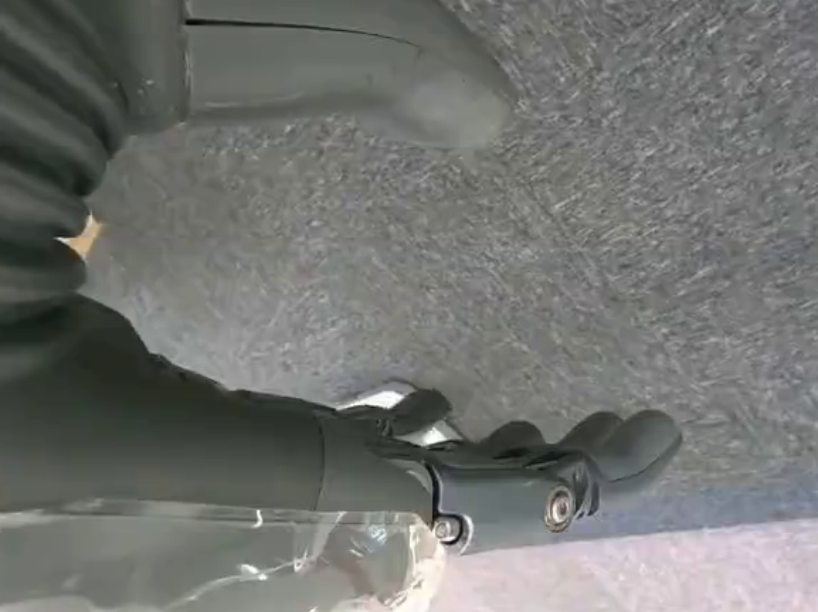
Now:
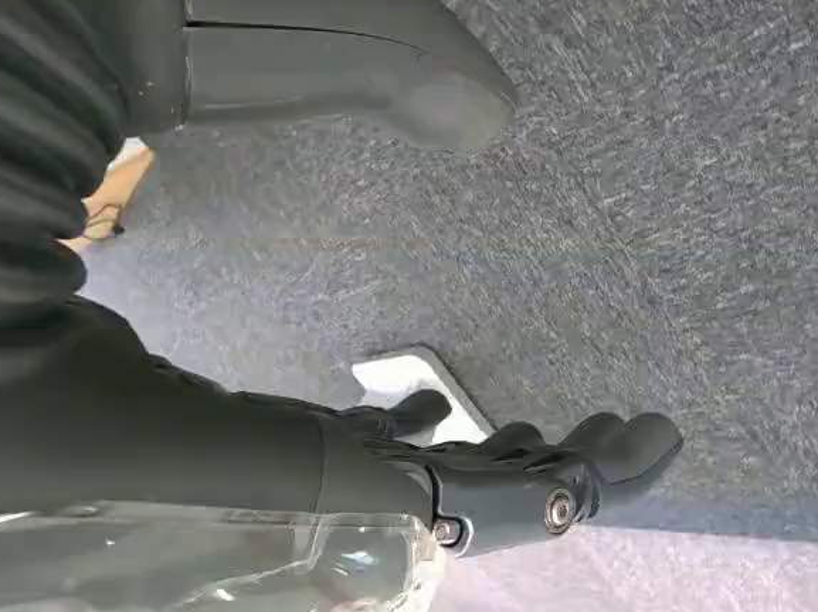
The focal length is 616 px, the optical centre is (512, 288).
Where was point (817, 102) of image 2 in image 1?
[740, 81]
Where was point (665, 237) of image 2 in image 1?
[619, 232]
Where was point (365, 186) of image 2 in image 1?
[319, 226]
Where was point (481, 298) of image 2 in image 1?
[448, 322]
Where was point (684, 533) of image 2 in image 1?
[682, 531]
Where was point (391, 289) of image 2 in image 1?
[358, 327]
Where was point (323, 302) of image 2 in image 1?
[291, 351]
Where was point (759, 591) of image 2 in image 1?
[765, 579]
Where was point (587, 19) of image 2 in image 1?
[514, 30]
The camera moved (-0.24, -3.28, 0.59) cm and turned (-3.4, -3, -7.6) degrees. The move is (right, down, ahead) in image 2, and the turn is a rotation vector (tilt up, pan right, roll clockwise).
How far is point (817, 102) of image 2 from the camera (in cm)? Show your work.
In image 1: (740, 81)
Lens distortion: small
Without the rotation = (740, 81) rotated by (3.4, 3, 7.6) degrees = (812, 70)
Shift in y = 70 − 102 = -32 px
Pixels from centre = 70 − 288 = -218 px
Depth = (focal length × move down − pixels from centre × move ahead) ÷ shift = (616 × (-3.28) − (-218) × 0.59) ÷ (-32) = (-2020.48 − (-128.62)) ÷ (-32) = -1891.86 ÷ (-32) = 59.1 cm
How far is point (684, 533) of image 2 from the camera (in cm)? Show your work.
In image 1: (682, 531)
Lens distortion: small
Without the rotation = (682, 531) rotated by (3.4, 3, 7.6) degrees = (682, 515)
Shift in y = 515 − 533 = -18 px
Pixels from centre = 515 − 288 = 227 px
Depth = (focal length × move down − pixels from centre × move ahead) ÷ shift = (616 × (-3.28) − 227 × 0.59) ÷ (-18) = (-2020.48 − 133.93) ÷ (-18) = -2154.41 ÷ (-18) = 119.7 cm
